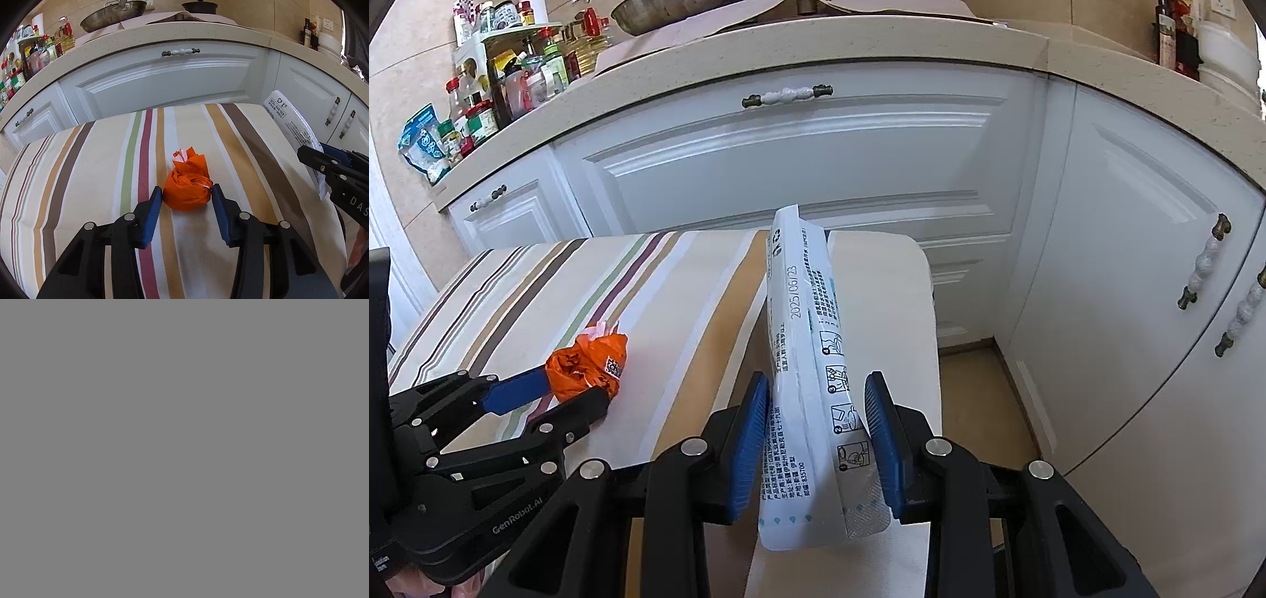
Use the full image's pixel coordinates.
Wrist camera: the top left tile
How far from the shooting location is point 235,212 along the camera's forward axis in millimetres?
81

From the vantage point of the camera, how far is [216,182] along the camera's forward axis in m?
0.142

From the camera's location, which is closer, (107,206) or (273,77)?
(107,206)

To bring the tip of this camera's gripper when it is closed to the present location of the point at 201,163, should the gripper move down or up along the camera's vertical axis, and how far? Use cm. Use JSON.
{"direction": "up", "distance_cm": 2.7}

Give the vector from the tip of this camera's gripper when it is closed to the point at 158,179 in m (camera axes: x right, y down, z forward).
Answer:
(-0.030, -0.008, 0.018)

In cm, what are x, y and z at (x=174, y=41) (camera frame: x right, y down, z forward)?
(-3.6, -33.0, 31.5)

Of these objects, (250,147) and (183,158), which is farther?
(250,147)

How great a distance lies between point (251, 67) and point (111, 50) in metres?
0.519

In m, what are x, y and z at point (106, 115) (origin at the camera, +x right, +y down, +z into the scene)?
(-0.271, -0.133, 0.410)

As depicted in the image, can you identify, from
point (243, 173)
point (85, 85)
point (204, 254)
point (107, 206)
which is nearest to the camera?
point (204, 254)

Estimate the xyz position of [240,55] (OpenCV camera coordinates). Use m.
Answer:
(0.204, -0.376, 0.410)

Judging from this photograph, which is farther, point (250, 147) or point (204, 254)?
point (250, 147)

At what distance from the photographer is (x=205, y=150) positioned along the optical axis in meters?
0.174

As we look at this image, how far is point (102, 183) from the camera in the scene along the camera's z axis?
0.477 feet

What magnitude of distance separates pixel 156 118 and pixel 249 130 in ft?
0.499

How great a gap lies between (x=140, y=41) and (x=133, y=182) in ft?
1.202

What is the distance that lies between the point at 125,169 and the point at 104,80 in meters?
0.339

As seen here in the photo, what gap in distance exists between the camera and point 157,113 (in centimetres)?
23.6

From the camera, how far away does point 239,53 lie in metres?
0.402

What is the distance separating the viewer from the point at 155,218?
0.300ft

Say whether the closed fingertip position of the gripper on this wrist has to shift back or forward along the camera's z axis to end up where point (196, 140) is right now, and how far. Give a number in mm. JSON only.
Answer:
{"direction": "forward", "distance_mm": 55}

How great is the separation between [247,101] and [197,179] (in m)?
0.623

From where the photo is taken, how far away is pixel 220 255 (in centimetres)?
9.3

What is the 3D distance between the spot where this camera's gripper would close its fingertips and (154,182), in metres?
0.037

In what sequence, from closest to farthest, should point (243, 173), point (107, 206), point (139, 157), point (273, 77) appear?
point (107, 206)
point (243, 173)
point (139, 157)
point (273, 77)

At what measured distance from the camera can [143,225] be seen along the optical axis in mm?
72

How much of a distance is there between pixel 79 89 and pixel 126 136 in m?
0.312
